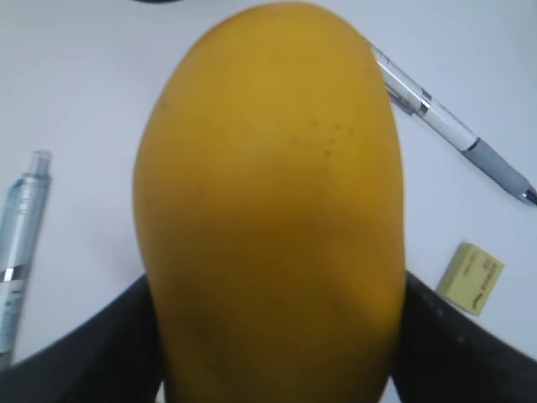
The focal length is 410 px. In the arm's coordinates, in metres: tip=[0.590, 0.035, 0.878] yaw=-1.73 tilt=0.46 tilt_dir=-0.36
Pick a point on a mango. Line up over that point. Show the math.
Mango: pixel (272, 217)
Where the gripper would land: (278, 308)
Offset right in the image ≈ -0.007 m
Offset up in the image ≈ 0.026 m
Image right, in the arm's axes = (cos(yaw), sin(yaw)) = (cos(-1.73), sin(-1.73)) = (-0.159, -0.987)
Image up, in the arm's axes = (-sin(yaw), cos(yaw)) = (0.987, -0.159)
Move = offset right × image right + offset up × image up = -0.007 × (-0.159, -0.987) + 0.026 × (0.987, -0.159) = (0.027, 0.003) m
New position = tip + move = (0.590, 0.035) + (0.027, 0.003) = (0.617, 0.038) m
Length of the move = √(0.027² + 0.003²) = 0.027 m
Lined up already (within 0.02 m)? 0.027 ≥ 0.02, so no
